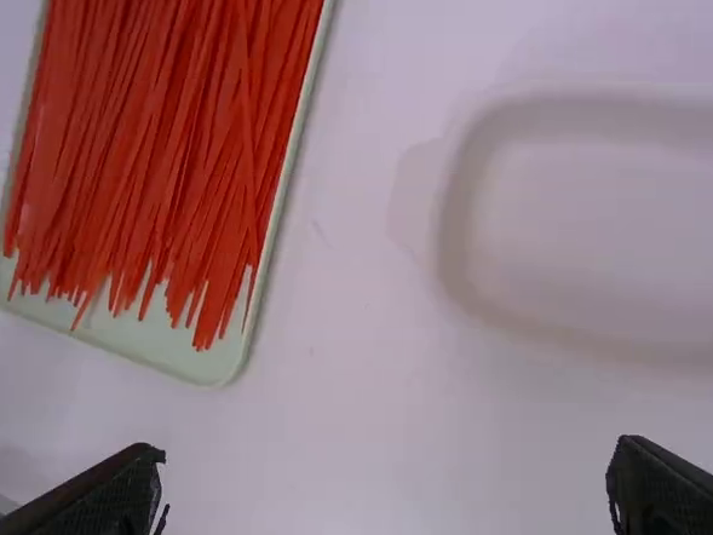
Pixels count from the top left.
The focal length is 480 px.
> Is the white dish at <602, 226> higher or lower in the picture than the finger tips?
Higher
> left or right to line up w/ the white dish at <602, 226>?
Right
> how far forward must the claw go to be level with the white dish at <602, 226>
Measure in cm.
19.1cm
